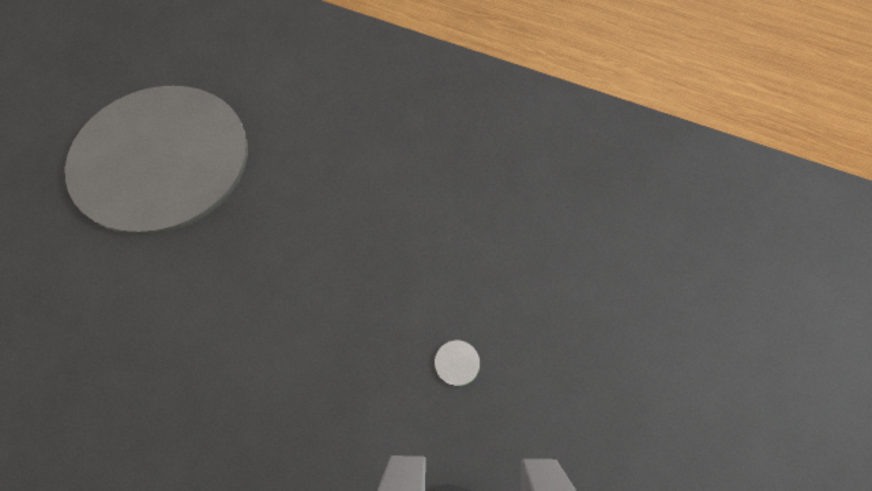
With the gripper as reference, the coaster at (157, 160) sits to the left.
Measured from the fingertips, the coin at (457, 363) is 101mm away.
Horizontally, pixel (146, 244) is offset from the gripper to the left.
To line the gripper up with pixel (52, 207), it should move 207mm to the left and 71mm up.
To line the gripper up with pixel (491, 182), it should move 19mm to the right and 85mm up.
